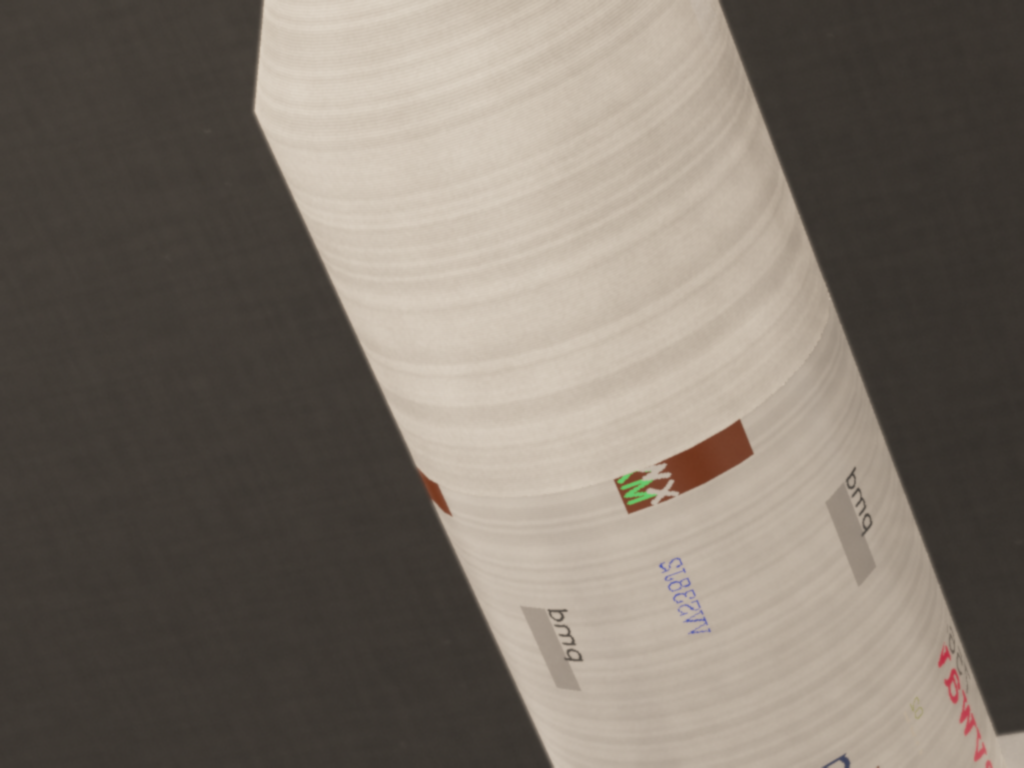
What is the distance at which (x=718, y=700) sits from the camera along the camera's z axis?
59.8 cm

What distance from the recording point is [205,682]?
97.0 centimetres

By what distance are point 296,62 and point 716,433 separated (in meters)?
0.103

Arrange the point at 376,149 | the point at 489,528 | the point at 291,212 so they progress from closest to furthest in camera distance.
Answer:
1. the point at 376,149
2. the point at 489,528
3. the point at 291,212

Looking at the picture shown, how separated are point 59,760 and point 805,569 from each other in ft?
1.528

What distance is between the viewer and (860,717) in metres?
0.608

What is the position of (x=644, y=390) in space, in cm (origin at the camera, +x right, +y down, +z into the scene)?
(2.4, 0.1, 56.8)

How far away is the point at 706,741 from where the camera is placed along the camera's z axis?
60.3cm

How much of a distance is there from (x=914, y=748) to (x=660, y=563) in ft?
0.240

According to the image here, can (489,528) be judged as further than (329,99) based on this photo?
Yes

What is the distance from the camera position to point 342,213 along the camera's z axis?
1.851 ft

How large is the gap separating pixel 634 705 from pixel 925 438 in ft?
0.902

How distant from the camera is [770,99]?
813mm

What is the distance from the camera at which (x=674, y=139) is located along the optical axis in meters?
0.557

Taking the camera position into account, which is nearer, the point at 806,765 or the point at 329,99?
the point at 329,99

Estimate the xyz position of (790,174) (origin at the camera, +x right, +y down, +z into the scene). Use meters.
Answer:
(0.074, -0.055, 0.823)

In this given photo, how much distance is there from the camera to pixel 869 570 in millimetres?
604

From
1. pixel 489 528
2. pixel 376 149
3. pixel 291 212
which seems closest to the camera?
pixel 376 149

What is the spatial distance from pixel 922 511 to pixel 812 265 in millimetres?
285

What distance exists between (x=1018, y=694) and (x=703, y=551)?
1.105ft

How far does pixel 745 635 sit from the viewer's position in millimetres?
593

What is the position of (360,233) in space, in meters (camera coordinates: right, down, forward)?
(-0.027, -0.027, 0.564)
